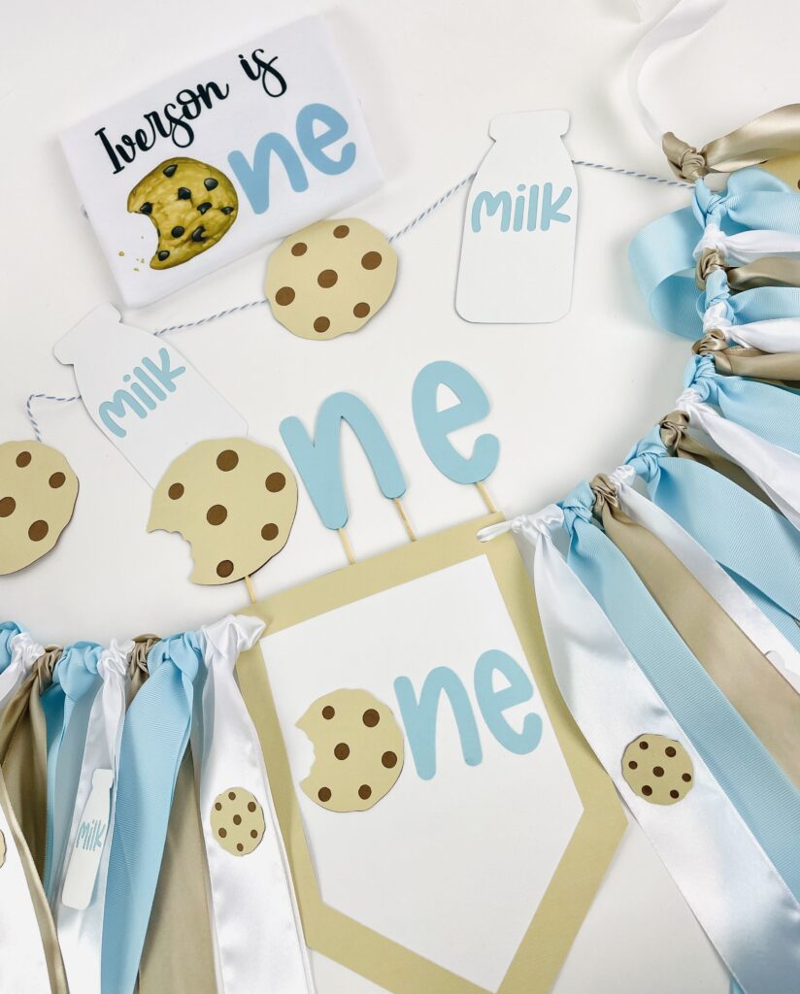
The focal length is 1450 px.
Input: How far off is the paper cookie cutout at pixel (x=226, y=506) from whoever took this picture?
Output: It's 37.3 in away.
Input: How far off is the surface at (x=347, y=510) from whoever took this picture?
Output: It's 36.9 in away.
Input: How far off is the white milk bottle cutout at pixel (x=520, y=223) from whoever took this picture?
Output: It's 39.4 in away.
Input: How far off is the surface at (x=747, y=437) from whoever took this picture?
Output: It's 35.2 in away.
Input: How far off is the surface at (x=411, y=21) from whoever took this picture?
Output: It's 42.6 in away.
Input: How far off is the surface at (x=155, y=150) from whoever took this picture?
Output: It's 41.2 in away.
